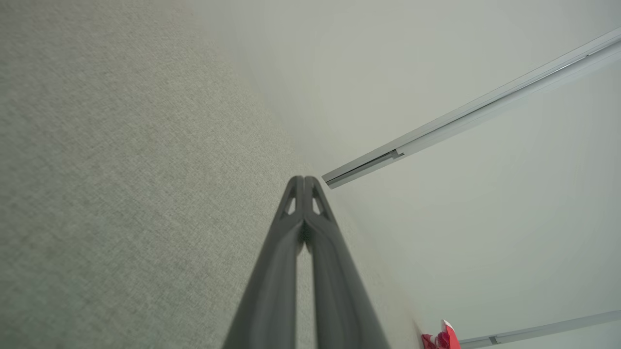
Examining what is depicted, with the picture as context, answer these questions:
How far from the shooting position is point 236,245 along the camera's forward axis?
0.21 metres

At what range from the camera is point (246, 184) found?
10.09 inches

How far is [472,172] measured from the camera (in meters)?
0.72

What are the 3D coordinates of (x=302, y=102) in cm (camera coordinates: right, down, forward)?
(-2.2, -19.2, 69.8)

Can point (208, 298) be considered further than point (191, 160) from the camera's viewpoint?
No

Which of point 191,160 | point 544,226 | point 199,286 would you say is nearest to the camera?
point 199,286

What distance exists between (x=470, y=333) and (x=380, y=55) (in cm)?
131.3

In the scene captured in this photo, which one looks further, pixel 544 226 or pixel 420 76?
pixel 544 226

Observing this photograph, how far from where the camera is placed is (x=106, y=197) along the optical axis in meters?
0.15

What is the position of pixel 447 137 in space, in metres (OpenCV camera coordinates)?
(0.398, -0.086, 0.680)

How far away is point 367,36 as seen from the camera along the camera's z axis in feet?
1.94

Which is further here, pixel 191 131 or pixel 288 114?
pixel 288 114

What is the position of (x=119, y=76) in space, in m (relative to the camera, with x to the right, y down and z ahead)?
(-0.156, -0.075, 0.190)

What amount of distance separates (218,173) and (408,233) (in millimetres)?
814

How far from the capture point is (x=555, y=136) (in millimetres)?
624

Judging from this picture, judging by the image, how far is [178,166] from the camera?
199mm

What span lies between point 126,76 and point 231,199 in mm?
139

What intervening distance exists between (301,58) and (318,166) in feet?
1.08

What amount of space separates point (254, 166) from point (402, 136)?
1.782 feet

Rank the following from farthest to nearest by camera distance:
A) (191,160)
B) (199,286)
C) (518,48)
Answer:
(518,48), (191,160), (199,286)

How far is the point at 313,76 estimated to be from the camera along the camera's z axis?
66.0 centimetres

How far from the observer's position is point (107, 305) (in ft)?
0.41
